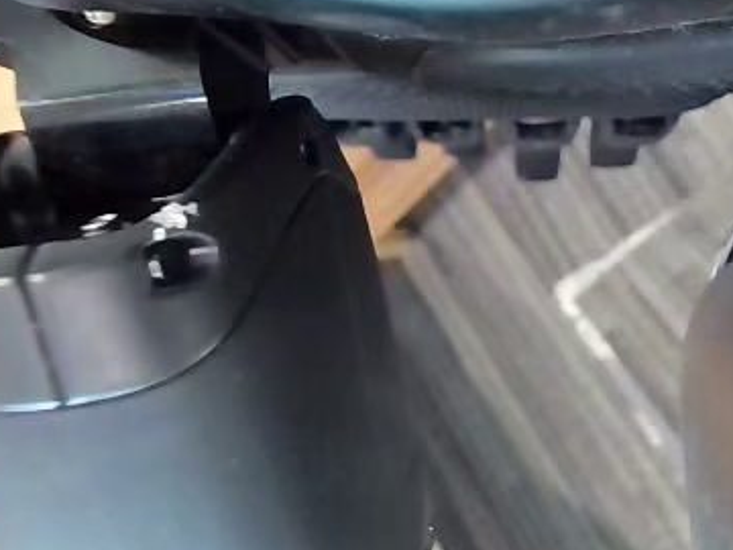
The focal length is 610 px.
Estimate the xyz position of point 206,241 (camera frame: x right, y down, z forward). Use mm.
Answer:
(-13, -3, 53)

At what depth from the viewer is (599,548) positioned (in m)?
0.700

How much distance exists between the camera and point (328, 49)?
0.068 m

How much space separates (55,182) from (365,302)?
3.4cm

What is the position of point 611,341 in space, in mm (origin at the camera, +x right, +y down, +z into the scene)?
(264, 72, 647)

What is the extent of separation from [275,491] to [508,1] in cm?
4.9

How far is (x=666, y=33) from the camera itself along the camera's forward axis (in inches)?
2.34

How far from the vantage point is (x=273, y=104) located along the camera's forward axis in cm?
6.5

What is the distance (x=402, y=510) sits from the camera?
77 millimetres

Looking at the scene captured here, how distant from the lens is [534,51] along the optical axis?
0.064 meters

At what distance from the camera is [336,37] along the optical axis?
6.5 cm

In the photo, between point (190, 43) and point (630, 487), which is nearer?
point (190, 43)

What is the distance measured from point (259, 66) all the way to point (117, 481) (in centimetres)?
4.2

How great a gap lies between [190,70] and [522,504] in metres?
0.776

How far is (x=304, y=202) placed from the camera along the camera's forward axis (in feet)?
0.209

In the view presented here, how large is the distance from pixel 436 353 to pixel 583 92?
2.364 ft

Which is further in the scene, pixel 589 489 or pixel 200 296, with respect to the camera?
pixel 589 489

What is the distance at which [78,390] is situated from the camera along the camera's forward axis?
5.3 centimetres

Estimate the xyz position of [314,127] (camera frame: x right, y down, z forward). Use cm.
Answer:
(-0.6, -1.6, 6.8)

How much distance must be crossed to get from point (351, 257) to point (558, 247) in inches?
24.75

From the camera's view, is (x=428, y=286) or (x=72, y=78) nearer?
(x=72, y=78)
